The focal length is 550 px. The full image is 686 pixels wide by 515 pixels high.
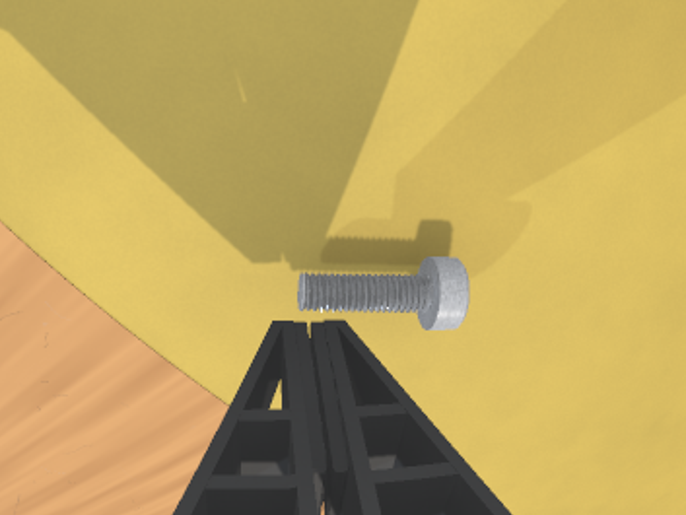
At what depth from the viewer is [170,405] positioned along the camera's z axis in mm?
131

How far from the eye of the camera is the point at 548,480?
17.9 centimetres

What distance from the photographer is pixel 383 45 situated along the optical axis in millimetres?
93

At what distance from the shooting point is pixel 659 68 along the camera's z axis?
0.341 ft

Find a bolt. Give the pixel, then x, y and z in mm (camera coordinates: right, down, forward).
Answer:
[420, 294], at (16, 8, 111)

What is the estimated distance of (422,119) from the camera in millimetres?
102

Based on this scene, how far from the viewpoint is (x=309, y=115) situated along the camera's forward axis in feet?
0.322

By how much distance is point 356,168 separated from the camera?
4.13 inches
